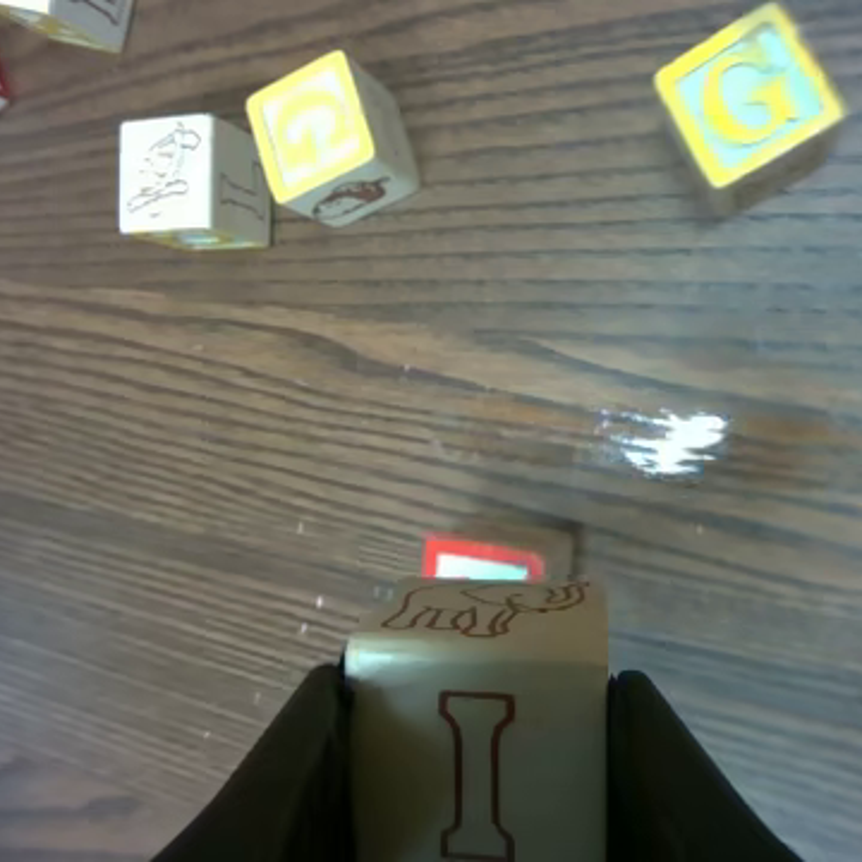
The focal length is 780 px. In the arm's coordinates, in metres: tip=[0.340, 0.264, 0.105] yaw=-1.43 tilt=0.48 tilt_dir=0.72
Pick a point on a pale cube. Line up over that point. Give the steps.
Pale cube: at (475, 717)
Going straight down, the gripper lands at: (503, 713)
Error right in the picture: about 0.000 m
Error up in the picture: about 0.004 m
Picture right, in the arm's axes = (cos(yaw), sin(yaw)) = (cos(-1.43), sin(-1.43)) = (0.140, -0.990)
Picture up, in the arm's axes = (-sin(yaw), cos(yaw)) = (0.990, 0.140)
Move = error right * picture right + error up * picture up = 0.000 * (0.140, -0.990) + 0.004 * (0.990, 0.140) = (0.004, 0.001) m
Goal = tip + move = (0.340, 0.264) + (0.004, 0.001) = (0.344, 0.265) m
Distance to move = sqrt(0.004^2 + 0.001^2) = 0.004 m
Already lined up (within 0.02 m)? 0.004 < 0.02, so yes
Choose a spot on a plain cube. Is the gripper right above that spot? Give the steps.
Plain cube: at (190, 178)
Going straight down, the gripper lands at: (503, 713)
Error right in the picture: about -0.113 m
Error up in the picture: about 0.097 m
Picture right, in the arm's axes = (cos(yaw), sin(yaw)) = (cos(-1.43), sin(-1.43)) = (0.140, -0.990)
Picture up, in the arm's axes = (-sin(yaw), cos(yaw)) = (0.990, 0.140)
Move = error right * picture right + error up * picture up = -0.113 * (0.140, -0.990) + 0.097 * (0.990, 0.140) = (0.080, 0.125) m
Goal = tip + move = (0.340, 0.264) + (0.080, 0.125) = (0.420, 0.389) m
Distance to move = sqrt(0.080^2 + 0.125^2) = 0.148 m
Lined up (within 0.02 m)? 0.148 >= 0.02, so no
